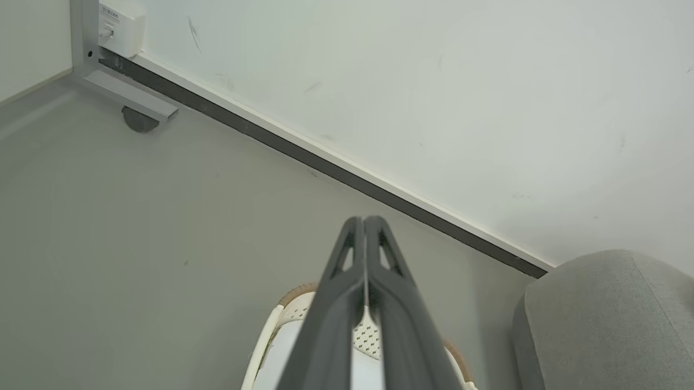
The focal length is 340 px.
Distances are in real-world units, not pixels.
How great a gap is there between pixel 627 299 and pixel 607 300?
0.028 meters

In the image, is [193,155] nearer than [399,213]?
Yes

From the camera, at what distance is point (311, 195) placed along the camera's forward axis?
80.0 centimetres

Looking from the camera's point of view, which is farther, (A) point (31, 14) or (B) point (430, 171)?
(B) point (430, 171)

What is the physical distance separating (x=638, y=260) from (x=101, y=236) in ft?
2.954

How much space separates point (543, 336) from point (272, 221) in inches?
22.55

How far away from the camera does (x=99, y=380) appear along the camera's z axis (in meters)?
0.404

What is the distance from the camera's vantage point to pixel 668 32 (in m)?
0.555

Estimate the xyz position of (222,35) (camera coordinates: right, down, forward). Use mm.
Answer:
(-259, -334, 705)

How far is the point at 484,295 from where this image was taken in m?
0.828

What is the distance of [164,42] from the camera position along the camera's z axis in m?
0.735

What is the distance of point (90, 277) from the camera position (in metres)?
0.478

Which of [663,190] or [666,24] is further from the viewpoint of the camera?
[663,190]

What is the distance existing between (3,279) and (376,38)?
69.6 cm

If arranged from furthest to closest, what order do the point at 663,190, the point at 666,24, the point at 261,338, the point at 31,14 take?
the point at 663,190, the point at 666,24, the point at 31,14, the point at 261,338

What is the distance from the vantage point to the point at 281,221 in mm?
704

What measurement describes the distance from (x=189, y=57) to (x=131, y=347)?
23.40 inches

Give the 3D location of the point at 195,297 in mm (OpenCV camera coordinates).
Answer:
(-234, 160, 522)

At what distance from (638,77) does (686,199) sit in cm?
36.8

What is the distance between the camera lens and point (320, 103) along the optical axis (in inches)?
29.91

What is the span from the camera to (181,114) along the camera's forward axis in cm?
78.3

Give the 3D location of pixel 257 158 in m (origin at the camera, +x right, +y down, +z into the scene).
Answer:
(-0.209, -0.086, 0.796)

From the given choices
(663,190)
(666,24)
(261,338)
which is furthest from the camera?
(663,190)
